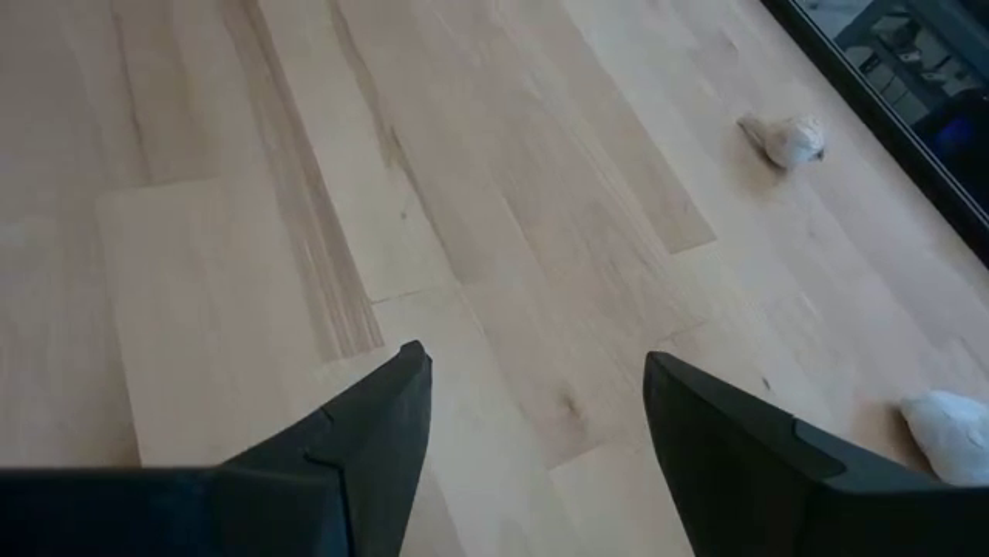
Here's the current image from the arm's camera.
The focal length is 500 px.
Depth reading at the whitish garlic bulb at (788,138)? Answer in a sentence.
It's about 38.1 centimetres away.

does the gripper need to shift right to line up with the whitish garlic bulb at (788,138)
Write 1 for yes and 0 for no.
1

